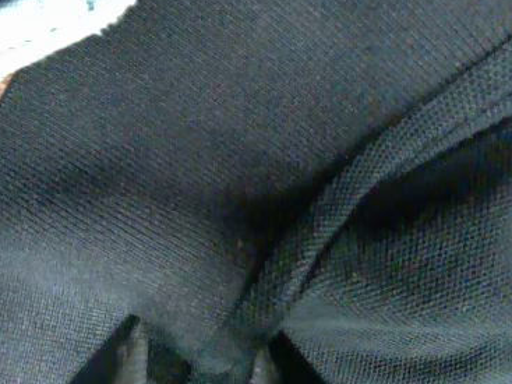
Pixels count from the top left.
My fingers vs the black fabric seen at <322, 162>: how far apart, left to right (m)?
0.025 m right.

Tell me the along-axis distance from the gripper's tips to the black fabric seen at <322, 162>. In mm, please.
10 mm along the approach axis.

